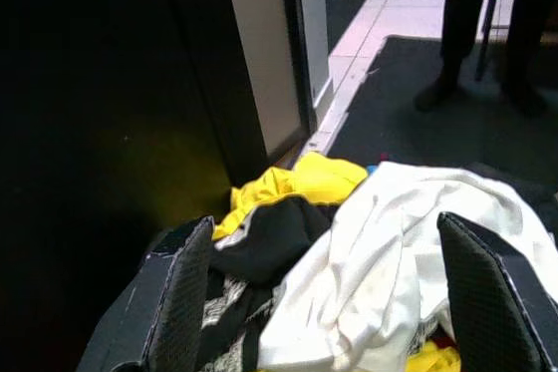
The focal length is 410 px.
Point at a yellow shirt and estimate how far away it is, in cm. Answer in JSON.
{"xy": [321, 180], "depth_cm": 41.0}
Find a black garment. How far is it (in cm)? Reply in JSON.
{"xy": [465, 16], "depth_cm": 121.0}
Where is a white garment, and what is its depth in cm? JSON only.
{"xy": [355, 299], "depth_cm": 26.7}
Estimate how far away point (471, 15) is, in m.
1.211
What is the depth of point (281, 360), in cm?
26.1
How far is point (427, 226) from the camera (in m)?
0.286
